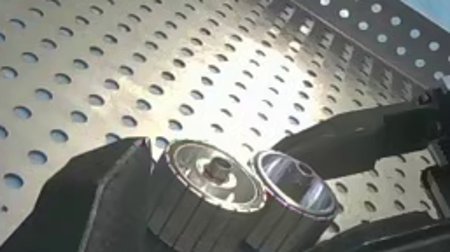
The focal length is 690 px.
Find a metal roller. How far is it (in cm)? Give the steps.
Position in the image: (207, 200)
Opposite edges: (174, 247), (228, 157)
Span in the image = √((228 - 174)² + (247 - 157)²) = 105 px
Real span ≈ 3.5 cm
Distance = focal length × real span / span in the image = 690 × 3.5 / 105 = 23.0 cm
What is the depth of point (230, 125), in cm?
29.0
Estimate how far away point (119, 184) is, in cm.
9.1
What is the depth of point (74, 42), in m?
0.28
